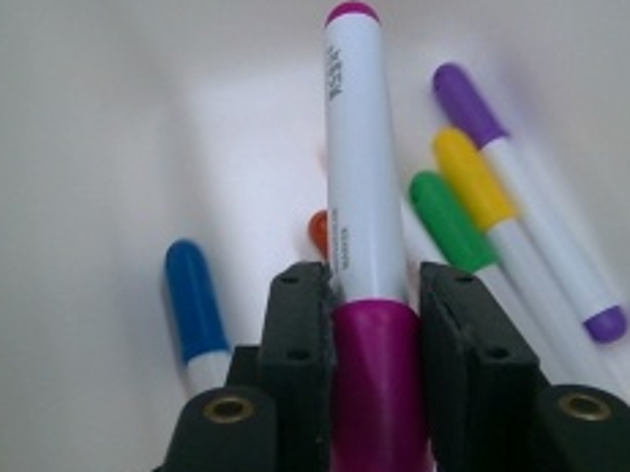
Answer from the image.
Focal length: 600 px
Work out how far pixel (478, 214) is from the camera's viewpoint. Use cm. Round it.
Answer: 22 centimetres
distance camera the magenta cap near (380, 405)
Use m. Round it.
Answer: 0.09 metres
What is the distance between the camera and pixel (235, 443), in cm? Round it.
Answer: 6 centimetres
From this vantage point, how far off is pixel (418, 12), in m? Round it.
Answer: 0.26 metres
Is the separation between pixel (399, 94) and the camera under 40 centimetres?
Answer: yes
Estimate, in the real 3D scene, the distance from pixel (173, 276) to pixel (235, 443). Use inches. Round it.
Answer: 6 inches
